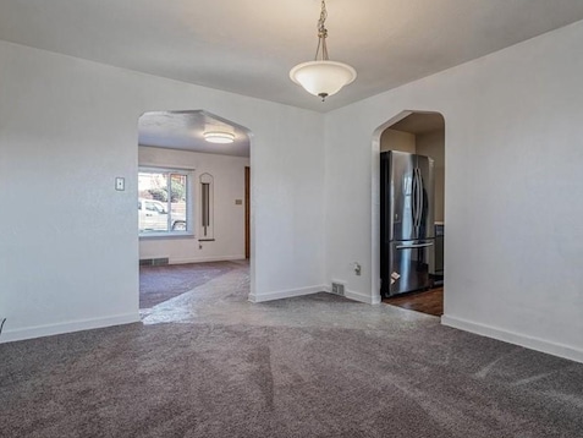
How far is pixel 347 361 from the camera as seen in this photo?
268 centimetres

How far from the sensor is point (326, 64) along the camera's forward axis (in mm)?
2315

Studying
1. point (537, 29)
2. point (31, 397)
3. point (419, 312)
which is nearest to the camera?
point (31, 397)

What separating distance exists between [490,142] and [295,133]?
2.43m

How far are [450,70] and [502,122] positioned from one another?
0.78m

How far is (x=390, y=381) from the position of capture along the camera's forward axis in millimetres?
2340

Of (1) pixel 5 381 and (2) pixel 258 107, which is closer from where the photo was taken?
(1) pixel 5 381

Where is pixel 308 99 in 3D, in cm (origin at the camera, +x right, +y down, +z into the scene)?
(22, -143, 452)

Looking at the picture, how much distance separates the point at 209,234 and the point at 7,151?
18.0ft

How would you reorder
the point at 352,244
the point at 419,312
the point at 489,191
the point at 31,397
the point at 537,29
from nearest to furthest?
1. the point at 31,397
2. the point at 537,29
3. the point at 489,191
4. the point at 419,312
5. the point at 352,244

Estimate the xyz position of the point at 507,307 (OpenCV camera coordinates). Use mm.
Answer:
(1834, 751, 3034)

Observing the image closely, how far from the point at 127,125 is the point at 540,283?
3933 mm

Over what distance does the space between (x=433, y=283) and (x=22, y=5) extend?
5.28 meters

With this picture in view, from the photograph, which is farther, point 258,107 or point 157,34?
point 258,107

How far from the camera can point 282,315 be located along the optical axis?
3.94m

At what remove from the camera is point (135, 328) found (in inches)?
141

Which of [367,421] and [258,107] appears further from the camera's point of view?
[258,107]

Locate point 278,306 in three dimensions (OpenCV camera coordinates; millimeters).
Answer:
(-141, 1000, 4305)

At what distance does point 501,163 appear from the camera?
3.08 metres

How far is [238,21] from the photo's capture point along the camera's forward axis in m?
2.74

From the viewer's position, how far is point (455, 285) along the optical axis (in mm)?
3450

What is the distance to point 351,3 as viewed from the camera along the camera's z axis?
96.1 inches

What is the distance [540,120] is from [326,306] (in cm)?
277
